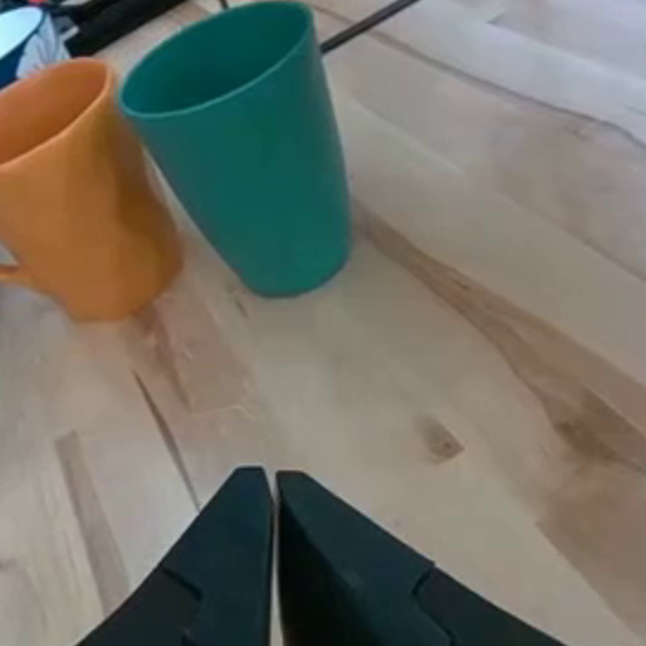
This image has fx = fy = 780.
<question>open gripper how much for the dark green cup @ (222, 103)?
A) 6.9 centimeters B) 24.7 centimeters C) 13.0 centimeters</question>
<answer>A)</answer>
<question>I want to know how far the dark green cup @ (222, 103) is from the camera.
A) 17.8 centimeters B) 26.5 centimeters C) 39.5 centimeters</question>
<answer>B)</answer>
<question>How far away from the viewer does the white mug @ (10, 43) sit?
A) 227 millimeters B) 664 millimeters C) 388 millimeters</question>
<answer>C)</answer>
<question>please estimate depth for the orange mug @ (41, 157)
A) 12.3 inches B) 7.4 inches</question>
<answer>A)</answer>
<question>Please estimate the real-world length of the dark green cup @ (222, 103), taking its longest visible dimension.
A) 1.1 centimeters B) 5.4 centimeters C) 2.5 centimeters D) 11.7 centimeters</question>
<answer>D)</answer>
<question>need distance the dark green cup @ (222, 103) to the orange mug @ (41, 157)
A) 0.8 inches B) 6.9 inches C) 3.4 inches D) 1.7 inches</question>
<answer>C)</answer>
